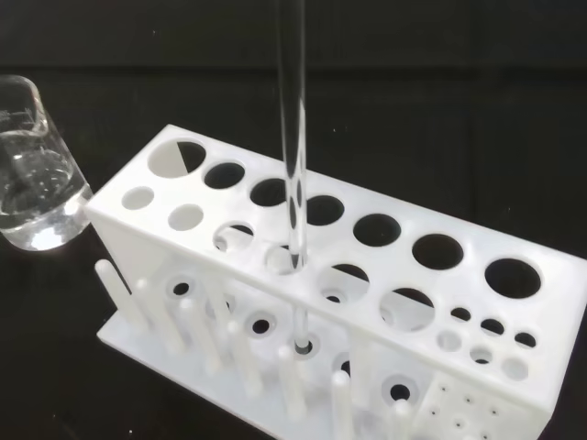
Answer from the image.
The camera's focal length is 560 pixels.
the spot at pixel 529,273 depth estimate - 33 cm
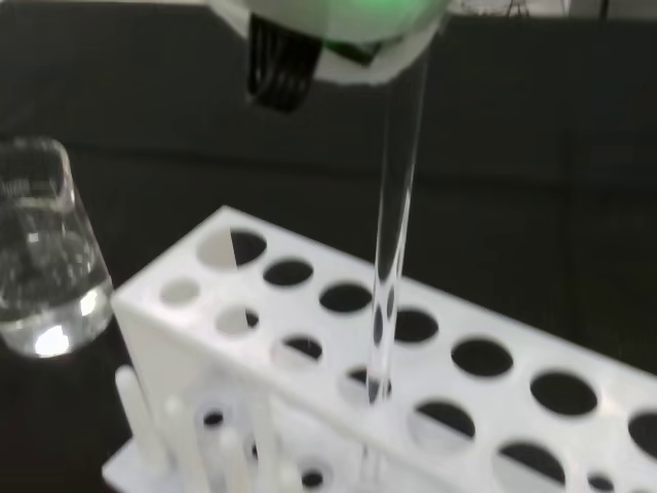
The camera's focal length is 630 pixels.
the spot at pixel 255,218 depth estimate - 44 cm
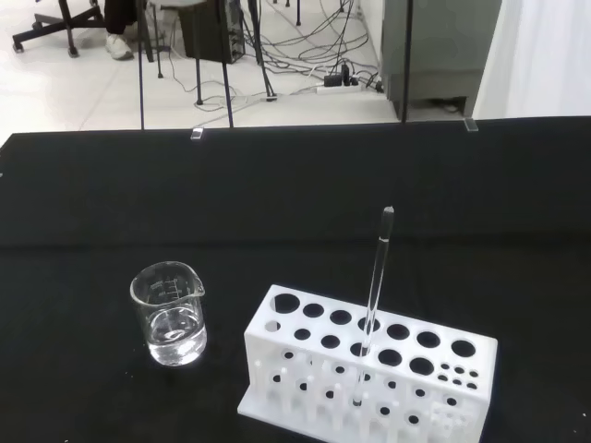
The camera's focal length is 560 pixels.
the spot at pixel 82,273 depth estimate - 75 cm
